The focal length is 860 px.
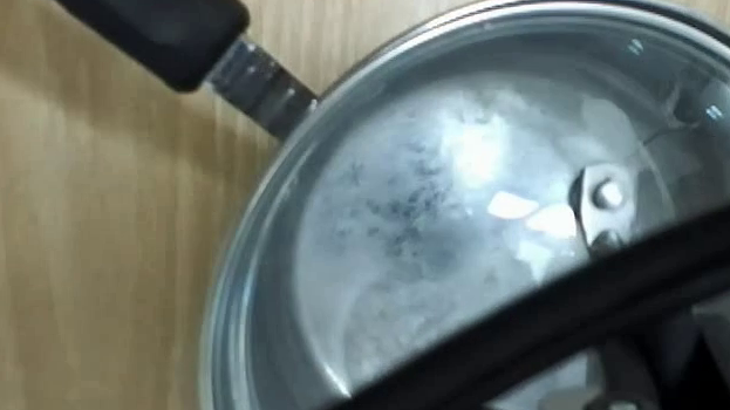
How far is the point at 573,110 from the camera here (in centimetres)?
22.3

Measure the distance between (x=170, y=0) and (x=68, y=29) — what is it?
4.45 inches

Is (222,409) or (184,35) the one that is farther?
(222,409)

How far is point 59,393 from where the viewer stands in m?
0.296

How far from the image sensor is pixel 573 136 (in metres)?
0.224

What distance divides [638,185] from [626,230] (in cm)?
1.3

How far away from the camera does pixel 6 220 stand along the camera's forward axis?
287 millimetres

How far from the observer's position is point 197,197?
29.2 centimetres

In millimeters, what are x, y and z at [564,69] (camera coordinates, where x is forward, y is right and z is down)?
(218, 51, -35)

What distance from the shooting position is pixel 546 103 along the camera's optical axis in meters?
0.222

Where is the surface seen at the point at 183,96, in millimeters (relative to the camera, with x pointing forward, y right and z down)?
(289, -56, -34)

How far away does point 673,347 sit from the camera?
14.4 cm

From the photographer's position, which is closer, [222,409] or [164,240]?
[222,409]

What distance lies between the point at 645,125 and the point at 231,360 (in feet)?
0.399

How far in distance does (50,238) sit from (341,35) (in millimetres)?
112

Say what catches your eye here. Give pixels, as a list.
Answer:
- lid (445,197)

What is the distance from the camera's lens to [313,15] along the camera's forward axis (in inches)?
11.45

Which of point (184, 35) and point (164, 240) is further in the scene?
point (164, 240)
